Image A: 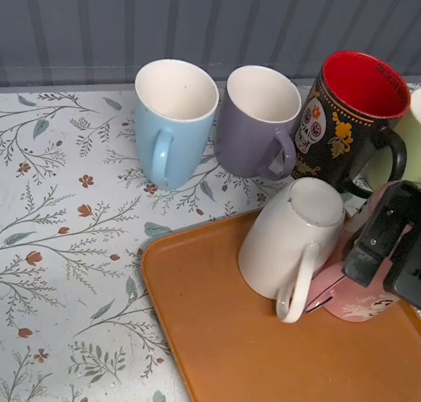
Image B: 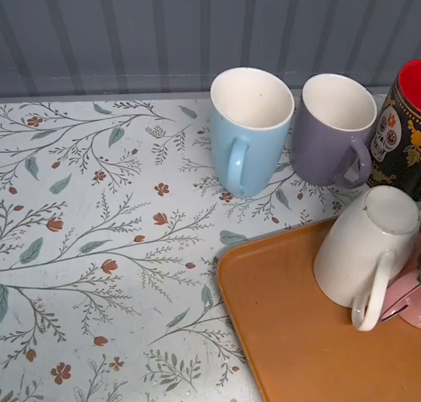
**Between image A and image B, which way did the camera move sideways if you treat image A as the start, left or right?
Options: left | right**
left

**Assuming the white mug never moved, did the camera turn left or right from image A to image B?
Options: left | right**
left

